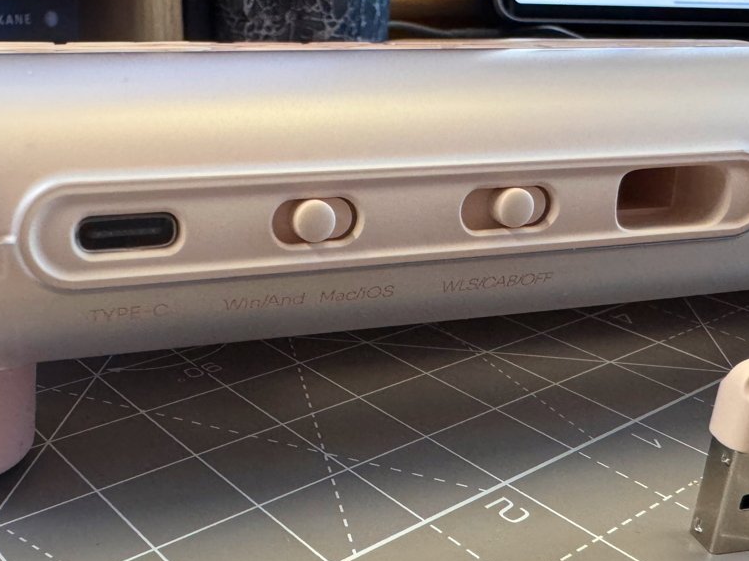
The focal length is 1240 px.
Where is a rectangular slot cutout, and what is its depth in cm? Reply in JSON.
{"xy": [673, 197], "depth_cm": 13.4}
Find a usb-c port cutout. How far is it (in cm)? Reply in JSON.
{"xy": [126, 232], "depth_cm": 11.2}
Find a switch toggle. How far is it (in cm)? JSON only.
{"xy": [313, 221], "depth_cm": 11.4}
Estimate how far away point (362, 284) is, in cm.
12.0
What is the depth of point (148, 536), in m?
0.12
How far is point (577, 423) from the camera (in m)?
0.14
